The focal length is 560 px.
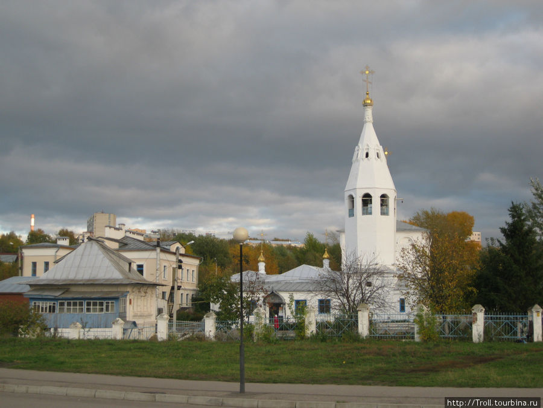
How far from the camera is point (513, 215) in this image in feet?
83.2

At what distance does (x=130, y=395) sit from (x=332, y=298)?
68.6 feet

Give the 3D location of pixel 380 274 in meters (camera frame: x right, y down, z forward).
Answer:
(6.93, 4.49, 35.66)

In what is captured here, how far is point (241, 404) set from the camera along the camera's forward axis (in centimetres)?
1062

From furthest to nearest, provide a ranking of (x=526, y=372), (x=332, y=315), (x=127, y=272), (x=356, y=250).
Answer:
(x=356, y=250) → (x=127, y=272) → (x=332, y=315) → (x=526, y=372)

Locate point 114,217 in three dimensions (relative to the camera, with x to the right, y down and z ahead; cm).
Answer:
(-1497, 132, 5338)

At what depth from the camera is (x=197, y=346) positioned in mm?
20188

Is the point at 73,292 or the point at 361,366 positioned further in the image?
the point at 73,292

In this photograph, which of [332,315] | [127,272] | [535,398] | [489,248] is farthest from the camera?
[127,272]

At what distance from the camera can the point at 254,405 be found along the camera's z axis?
1053cm

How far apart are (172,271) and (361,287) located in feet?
75.3

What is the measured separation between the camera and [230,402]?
10695 mm

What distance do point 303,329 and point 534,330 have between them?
8492 mm

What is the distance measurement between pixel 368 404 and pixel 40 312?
25046 mm

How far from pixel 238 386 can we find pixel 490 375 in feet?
19.1

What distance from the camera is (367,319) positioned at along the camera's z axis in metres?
21.5

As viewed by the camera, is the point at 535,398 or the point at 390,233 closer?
the point at 535,398

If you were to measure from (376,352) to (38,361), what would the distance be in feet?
34.0

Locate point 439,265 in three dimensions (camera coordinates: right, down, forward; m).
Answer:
(8.32, 3.02, 27.75)

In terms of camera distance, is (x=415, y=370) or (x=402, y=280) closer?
(x=415, y=370)

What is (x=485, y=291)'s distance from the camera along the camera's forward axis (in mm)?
26312

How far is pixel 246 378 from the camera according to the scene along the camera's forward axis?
13.3 metres

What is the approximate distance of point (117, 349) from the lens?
1969 cm
